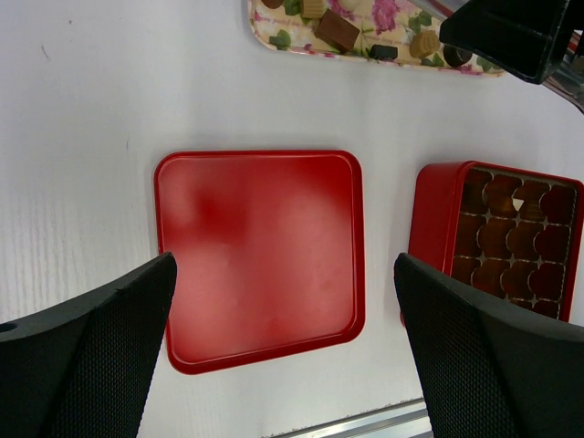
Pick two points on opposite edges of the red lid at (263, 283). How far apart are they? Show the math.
Real span ≈ 18.8 cm
Endpoints: (255, 151), (269, 358)
Span in pixels = √((269 − 255)² + (358 − 151)²) = 207 px
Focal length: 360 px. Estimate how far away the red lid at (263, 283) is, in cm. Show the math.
Depth = focal length × real span ÷ span in pixels = 360 × 18.8 ÷ 207 = 32.7 cm
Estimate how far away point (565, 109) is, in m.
0.445
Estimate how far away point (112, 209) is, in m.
0.275
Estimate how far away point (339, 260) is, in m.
0.348
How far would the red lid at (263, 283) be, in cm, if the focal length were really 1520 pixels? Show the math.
Depth = focal length × real span ÷ span in pixels = 1520 × 18.8 ÷ 207 = 138.0 cm
